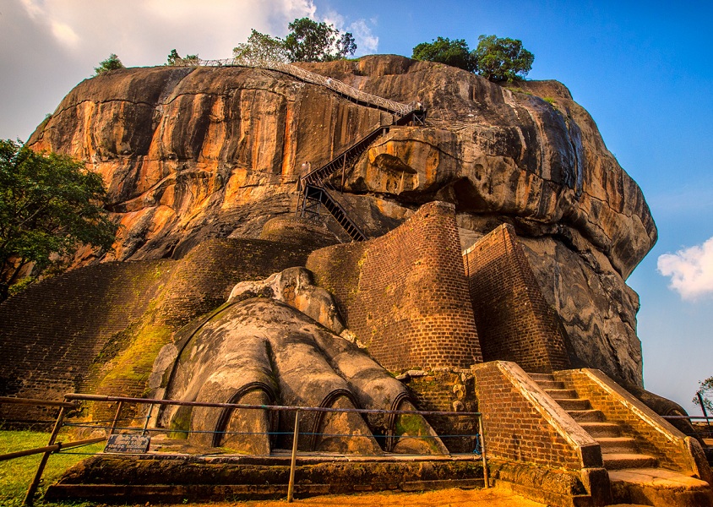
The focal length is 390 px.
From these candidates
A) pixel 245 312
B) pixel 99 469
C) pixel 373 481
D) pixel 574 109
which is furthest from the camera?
pixel 574 109

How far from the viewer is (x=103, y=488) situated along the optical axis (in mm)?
3949

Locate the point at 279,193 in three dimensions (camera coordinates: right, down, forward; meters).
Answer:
(-4.86, -3.80, 24.69)

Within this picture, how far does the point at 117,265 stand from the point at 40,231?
4784 mm

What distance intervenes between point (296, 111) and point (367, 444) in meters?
24.2

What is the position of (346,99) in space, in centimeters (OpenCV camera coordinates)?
(-68, -1082, 2758)

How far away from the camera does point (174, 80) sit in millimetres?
28484

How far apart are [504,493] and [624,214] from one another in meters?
30.1

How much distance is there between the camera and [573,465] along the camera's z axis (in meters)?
4.94

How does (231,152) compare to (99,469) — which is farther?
(231,152)

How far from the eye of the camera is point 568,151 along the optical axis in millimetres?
25141

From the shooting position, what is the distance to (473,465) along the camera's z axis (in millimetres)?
5770

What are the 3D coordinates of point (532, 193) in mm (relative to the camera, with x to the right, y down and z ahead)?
(10833, -3715, 24156)

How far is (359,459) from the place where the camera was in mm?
5176

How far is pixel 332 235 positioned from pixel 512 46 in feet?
93.9

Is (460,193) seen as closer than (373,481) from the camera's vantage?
No

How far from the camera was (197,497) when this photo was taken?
4.24m

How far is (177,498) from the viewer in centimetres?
418

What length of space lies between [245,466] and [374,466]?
1686 mm

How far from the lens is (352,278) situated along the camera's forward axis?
1228cm

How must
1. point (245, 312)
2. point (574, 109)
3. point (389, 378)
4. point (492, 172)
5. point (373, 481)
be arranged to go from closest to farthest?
1. point (373, 481)
2. point (389, 378)
3. point (245, 312)
4. point (492, 172)
5. point (574, 109)

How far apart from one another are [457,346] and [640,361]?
24244mm

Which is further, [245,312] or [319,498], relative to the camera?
[245,312]
